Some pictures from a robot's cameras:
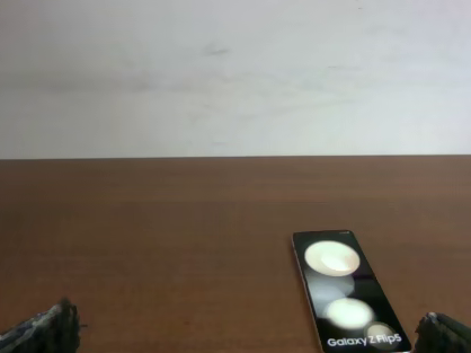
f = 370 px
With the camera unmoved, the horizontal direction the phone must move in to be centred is left.
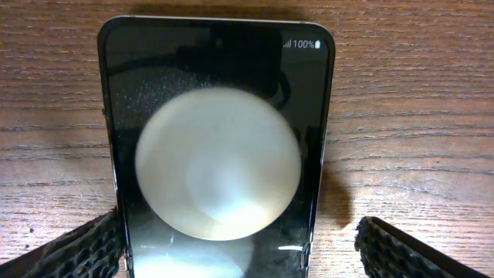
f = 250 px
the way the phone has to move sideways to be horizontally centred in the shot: right.
